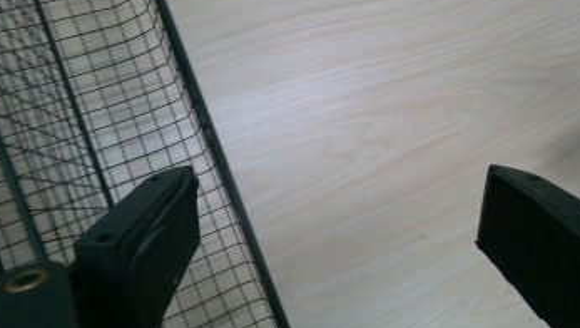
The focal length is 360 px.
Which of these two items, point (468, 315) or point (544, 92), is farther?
point (544, 92)

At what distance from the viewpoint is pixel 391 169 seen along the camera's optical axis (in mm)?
315

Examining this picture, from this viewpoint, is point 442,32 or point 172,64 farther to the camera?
point 442,32

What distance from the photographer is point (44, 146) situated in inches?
10.19

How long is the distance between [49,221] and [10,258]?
32 mm

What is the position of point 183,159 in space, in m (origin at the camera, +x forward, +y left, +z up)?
(0.279, 0.081, 0.003)

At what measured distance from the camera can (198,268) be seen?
27.3 cm

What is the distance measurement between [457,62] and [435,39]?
3.1cm

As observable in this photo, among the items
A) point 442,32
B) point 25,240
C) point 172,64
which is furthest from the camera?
point 442,32

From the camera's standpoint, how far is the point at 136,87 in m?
0.279

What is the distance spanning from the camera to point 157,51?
11.26 inches

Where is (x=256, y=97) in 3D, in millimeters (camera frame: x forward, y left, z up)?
(298, 27, 54)

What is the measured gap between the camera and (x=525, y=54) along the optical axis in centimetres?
36.4

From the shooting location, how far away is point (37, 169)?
0.250 m

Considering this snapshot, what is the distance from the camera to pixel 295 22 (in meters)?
0.313

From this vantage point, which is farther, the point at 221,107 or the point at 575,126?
the point at 575,126

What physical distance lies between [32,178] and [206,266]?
0.419 feet

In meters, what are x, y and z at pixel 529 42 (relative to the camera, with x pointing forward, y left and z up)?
(0.367, -0.250, 0.127)

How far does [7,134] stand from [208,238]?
6.07 inches

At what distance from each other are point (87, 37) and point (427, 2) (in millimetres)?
300

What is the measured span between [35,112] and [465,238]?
35.9 centimetres

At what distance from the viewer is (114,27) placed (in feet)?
0.920

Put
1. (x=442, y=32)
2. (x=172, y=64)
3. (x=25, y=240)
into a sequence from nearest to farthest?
1. (x=25, y=240)
2. (x=172, y=64)
3. (x=442, y=32)
